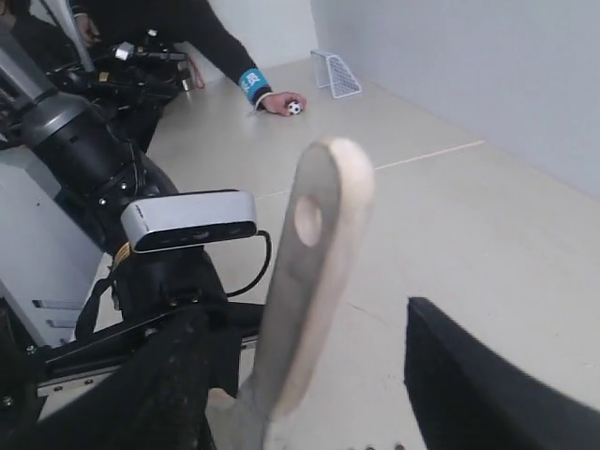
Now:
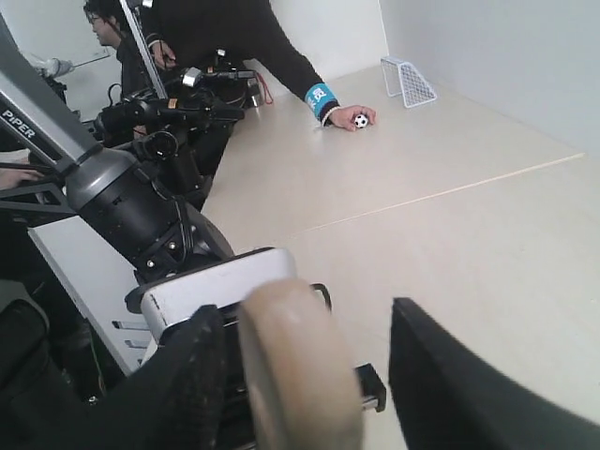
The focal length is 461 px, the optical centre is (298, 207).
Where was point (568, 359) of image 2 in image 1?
[463, 297]
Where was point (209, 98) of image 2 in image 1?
[142, 75]
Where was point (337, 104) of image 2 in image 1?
[269, 90]
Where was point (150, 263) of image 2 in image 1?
[102, 201]
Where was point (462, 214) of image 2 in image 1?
[382, 188]
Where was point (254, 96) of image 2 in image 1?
[185, 79]
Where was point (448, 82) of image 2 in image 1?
[373, 77]
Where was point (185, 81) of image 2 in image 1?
[118, 54]
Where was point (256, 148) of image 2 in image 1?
[188, 129]
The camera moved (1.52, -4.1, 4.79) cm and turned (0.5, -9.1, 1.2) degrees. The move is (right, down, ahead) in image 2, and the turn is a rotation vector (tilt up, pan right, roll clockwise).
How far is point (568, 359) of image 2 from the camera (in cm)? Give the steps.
In image 1: (463, 297)
Lens distortion: small
Without the rotation = (463, 297) rotated by (-0.5, 9.1, -1.2) degrees = (554, 304)
Shift in y = 304 - 359 = -55 px
Pixels from centre = 304 - 207 = 97 px
Depth = (focal length * move down - pixels from centre * move ahead) / shift = (461 * (-4.1) - 97 * 4.79) / (-55) = (-1890.1 - 464.63) / (-55) = -2354.73 / (-55) = 42.8 cm
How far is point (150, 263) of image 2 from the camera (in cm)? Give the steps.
In image 1: (102, 201)
Lens distortion: small
Without the rotation = (102, 201) rotated by (-0.5, 9.1, -1.2) degrees = (184, 208)
Shift in y = 208 - 263 = -55 px
Pixels from centre = 208 - 207 = 1 px
Depth = (focal length * move down - pixels from centre * move ahead) / shift = (461 * (-4.1) - 1 * 4.79) / (-55) = (-1890.1 - 4.79) / (-55) = -1894.89 / (-55) = 34.5 cm
